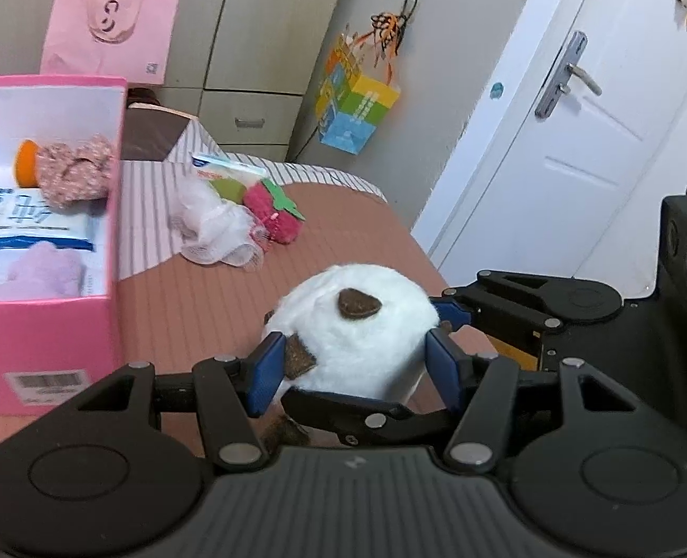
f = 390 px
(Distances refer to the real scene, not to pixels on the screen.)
Euclidean distance point (640,482) to point (585,257): 1597 millimeters.
depth at point (567,340): 152 millimeters.
camera range to point (188,343): 275 millimeters.
point (651,367) depth from viewpoint: 122 millimeters.
point (175,325) z-depth: 281 millimeters.
camera-to-point (640,482) distance: 45 millimeters.
closer to viewer point (585,257) vs point (395,112): Point (395,112).
